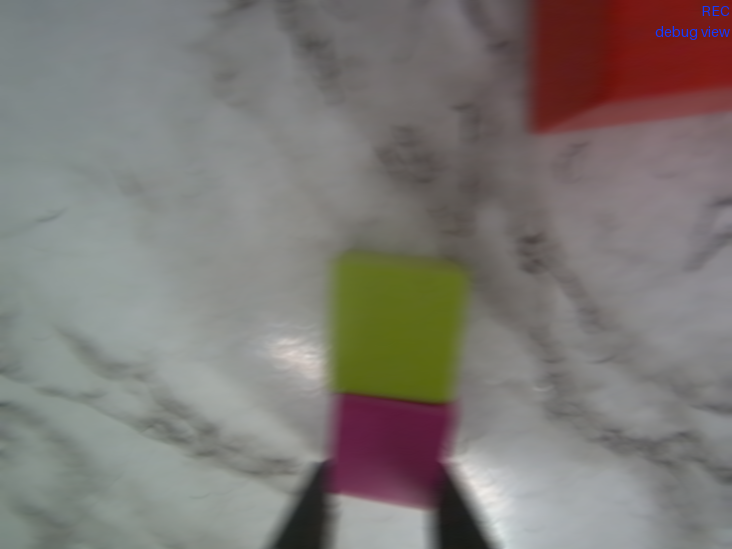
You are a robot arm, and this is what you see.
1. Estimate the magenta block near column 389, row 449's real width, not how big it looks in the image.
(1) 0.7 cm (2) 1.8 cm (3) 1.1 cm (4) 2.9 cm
4
